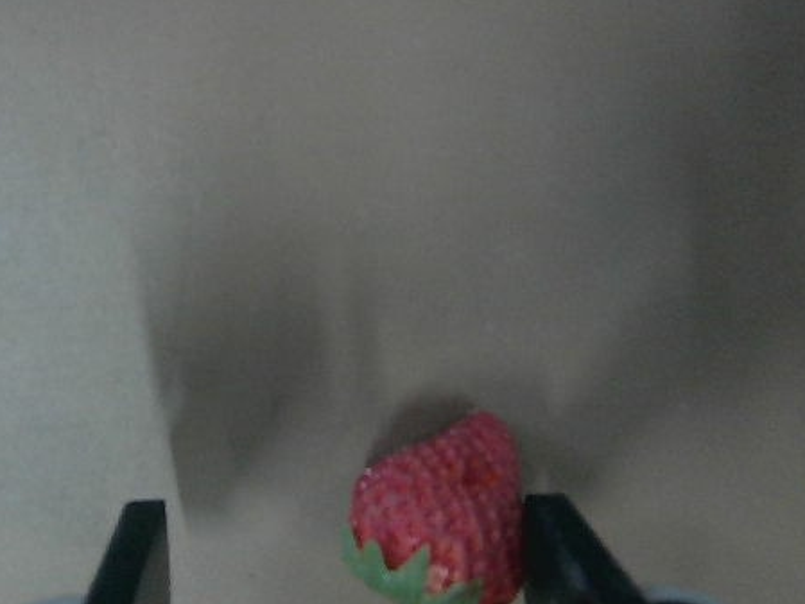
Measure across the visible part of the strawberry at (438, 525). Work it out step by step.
Real size ≈ 2.9 cm
Opposite edges: (350, 525), (520, 525)
Size in pixels = 520 − 350 = 170 px
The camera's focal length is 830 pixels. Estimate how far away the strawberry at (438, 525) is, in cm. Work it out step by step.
Depth = focal length × real size / size in pixels = 830 × 2.9 / 170 = 14.2 cm
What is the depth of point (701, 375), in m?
0.15
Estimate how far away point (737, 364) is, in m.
0.15
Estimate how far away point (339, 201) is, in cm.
14.3
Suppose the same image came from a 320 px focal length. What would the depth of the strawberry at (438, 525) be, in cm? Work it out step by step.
Depth = focal length × real size / size in pixels = 320 × 2.9 / 170 = 5.5 cm
